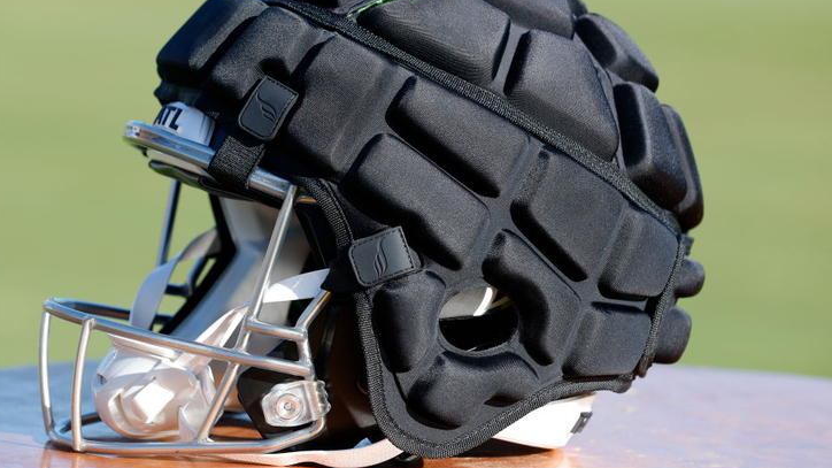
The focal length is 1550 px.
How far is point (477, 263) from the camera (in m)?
0.827
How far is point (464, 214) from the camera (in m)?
0.822
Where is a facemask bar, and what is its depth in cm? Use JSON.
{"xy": [198, 348], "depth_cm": 81.2}
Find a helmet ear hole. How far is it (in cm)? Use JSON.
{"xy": [478, 320], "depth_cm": 88.3}
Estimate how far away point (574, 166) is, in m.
0.843
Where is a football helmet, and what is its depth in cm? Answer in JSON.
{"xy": [399, 216], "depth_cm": 81.8}
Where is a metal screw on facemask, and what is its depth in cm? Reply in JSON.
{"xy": [294, 404], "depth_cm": 83.1}
